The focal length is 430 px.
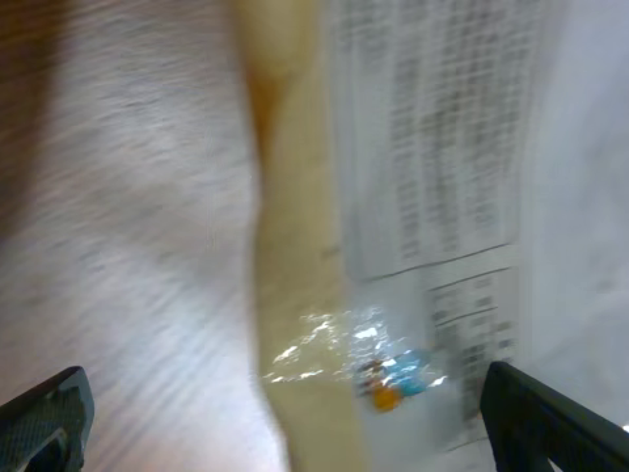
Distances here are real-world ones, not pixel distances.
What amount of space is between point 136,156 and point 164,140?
0.010m

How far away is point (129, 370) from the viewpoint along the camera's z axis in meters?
0.137

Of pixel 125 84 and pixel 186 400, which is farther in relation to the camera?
pixel 186 400

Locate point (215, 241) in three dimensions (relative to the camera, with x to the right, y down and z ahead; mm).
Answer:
(-37, 2, 159)

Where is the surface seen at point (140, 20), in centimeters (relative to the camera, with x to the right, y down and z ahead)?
(-4.2, -5.2, 9.9)

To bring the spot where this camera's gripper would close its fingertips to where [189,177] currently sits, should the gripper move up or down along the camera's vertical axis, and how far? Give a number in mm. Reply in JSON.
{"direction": "up", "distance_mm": 52}

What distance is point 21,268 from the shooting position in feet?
0.300

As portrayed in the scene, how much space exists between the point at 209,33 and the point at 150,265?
71 mm

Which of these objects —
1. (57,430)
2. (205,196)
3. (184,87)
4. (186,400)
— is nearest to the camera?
(57,430)

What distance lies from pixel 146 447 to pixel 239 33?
0.154m

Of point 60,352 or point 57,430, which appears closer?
point 57,430

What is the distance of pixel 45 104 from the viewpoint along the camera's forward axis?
8.5 cm

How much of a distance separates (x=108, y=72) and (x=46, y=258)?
4.6 cm

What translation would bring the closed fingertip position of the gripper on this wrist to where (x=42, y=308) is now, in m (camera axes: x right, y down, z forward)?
(-0.060, -0.016, 0.005)

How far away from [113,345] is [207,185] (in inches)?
2.32

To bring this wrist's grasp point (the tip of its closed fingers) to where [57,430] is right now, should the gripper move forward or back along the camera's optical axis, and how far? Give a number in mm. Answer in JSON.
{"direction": "back", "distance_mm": 17}

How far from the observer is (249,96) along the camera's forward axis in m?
0.148

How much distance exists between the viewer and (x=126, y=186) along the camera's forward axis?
11.2cm

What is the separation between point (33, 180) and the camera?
0.088 meters

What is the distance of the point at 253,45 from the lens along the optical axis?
13.8 cm

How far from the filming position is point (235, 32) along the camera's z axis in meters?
0.130

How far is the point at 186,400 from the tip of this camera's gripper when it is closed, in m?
0.102

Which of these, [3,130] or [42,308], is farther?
[42,308]

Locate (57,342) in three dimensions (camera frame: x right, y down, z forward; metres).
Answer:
(-0.067, 0.028, 0.107)

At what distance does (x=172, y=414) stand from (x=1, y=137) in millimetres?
130

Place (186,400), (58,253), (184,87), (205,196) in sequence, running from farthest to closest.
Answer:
(186,400) > (205,196) > (184,87) > (58,253)

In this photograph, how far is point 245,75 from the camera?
0.465ft
